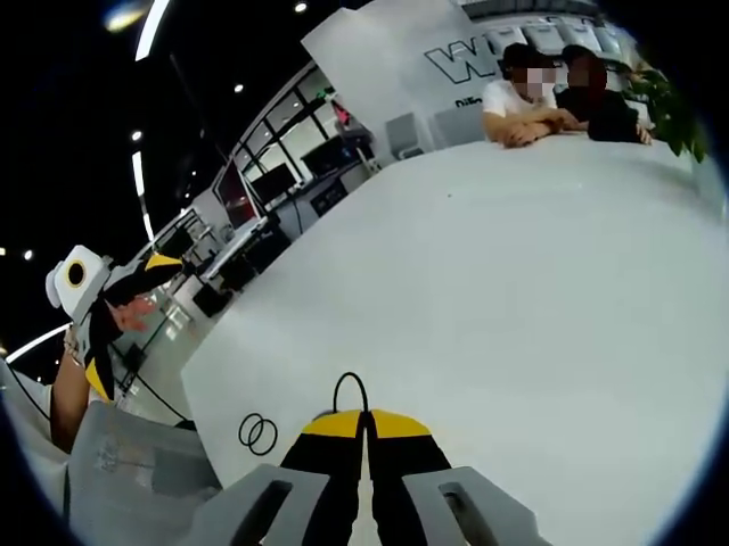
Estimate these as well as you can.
From where the picture was taken, pixel 340,127 is about 209 cm away.
The camera is separated from pixel 353,350 by 25 cm.
Pixel 286,159 is farther from the camera than pixel 475,464 by 356 cm.
Judging by eye, pixel 379,179 is 86 cm from the camera.
Relative to the camera, pixel 412,348 sits at a depth of 21 cm.
